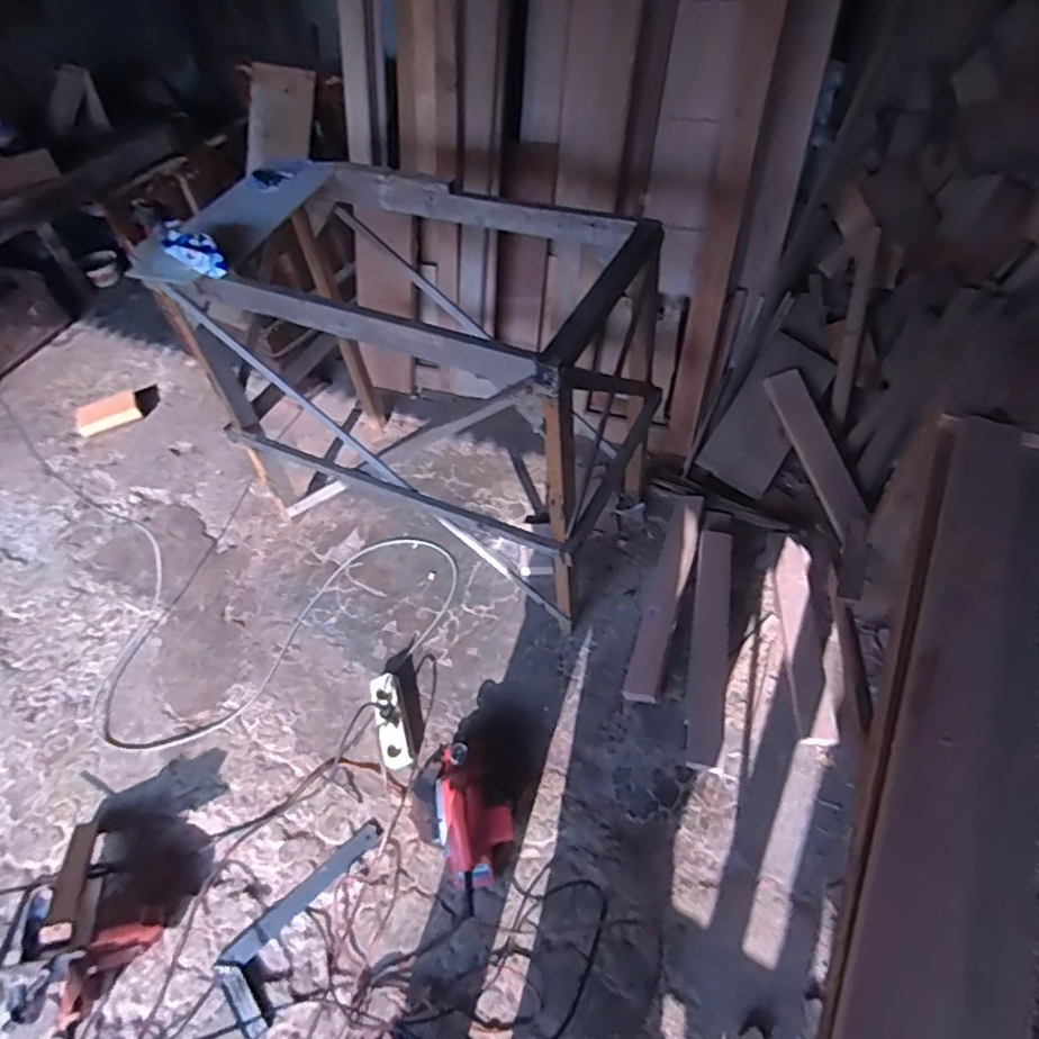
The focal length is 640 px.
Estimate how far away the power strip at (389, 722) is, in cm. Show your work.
Endpoints: (382, 673), (401, 770)
Physical span ≈ 21.6 cm
Span in pixels = sqrt((401 - 382)^2 + (770 - 673)^2) = 99 px
Depth = focal length * physical span / span in pixels = 640 * 21.6 / 99 = 139.6 cm
